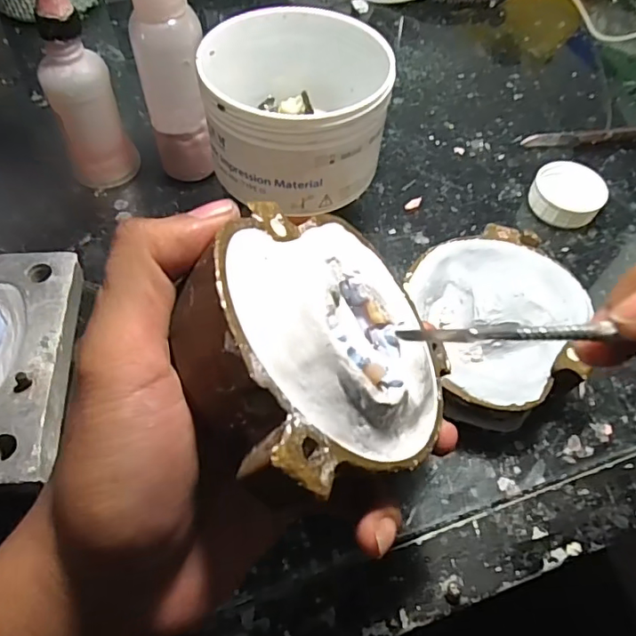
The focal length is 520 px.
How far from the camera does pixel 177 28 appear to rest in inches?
10.91

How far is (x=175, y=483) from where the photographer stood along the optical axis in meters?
0.137

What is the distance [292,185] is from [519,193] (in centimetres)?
18.7

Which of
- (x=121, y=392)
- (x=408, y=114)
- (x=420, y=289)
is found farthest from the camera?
(x=408, y=114)

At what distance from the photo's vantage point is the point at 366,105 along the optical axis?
233 mm

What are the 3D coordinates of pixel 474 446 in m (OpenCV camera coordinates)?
(0.078, 0.064, 0.260)

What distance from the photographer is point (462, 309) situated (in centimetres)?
27.6

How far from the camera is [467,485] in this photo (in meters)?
0.251

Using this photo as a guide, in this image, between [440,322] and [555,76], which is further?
[555,76]

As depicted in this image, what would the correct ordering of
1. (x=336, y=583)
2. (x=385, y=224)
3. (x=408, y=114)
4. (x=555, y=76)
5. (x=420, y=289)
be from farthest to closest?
1. (x=555, y=76)
2. (x=408, y=114)
3. (x=385, y=224)
4. (x=420, y=289)
5. (x=336, y=583)

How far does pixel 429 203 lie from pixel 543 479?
0.186m

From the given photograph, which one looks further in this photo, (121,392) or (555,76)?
(555,76)

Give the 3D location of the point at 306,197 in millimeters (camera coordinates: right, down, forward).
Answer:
(-6, -59, 261)

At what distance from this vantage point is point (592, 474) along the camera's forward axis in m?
0.260

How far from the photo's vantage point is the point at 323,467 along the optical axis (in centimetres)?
12.7

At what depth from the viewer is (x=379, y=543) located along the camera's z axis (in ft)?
0.464

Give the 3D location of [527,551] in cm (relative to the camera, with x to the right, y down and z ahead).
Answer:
(9.5, 10.6, 23.6)

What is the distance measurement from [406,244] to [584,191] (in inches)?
4.75

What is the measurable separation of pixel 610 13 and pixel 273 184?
18.80 inches

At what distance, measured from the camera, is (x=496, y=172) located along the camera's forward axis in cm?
37.6

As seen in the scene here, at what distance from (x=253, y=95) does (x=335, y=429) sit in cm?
23.2

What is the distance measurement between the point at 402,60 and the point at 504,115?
97 millimetres
